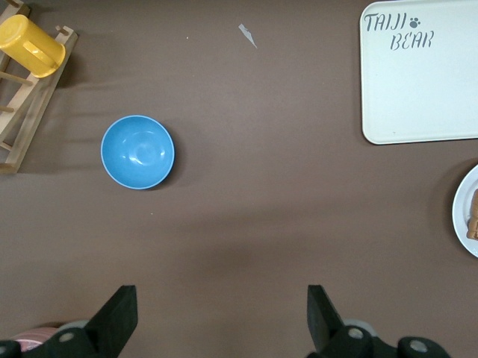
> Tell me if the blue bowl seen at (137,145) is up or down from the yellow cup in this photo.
Down.
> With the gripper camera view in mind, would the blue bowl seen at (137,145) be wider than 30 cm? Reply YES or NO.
NO.
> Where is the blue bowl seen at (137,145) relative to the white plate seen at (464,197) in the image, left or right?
Left.
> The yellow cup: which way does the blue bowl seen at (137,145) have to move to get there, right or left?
Left.
